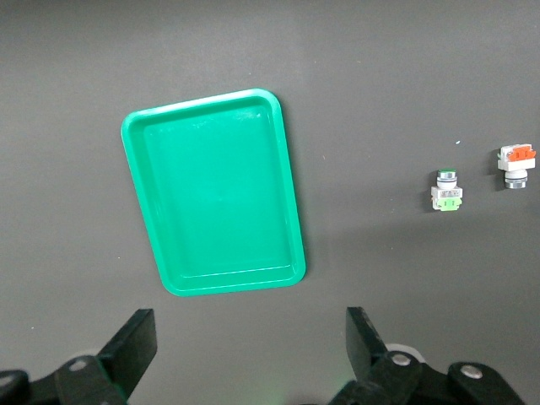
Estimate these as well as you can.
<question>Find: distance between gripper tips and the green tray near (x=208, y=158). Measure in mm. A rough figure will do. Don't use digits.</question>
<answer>four hundred twenty-five millimetres</answer>
